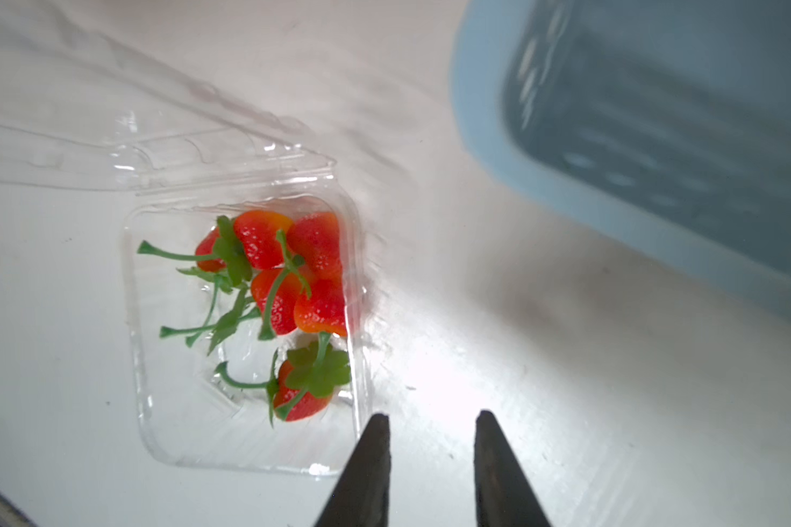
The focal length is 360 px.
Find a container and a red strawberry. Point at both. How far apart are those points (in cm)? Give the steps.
Container: at (693, 64), depth ≈ 12.7 cm
Red strawberry: at (314, 236), depth ≈ 15.3 cm
Difference in the image plane ≈ 15.2 cm
Depth difference = 15.3 − 12.7 = 2.6 cm
Distance = √(difference in the image plane² + depth difference²) = √(15.2² + 2.6²) = 15.4 cm
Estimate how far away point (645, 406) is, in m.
0.137
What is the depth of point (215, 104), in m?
0.163
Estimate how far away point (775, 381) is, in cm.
12.8
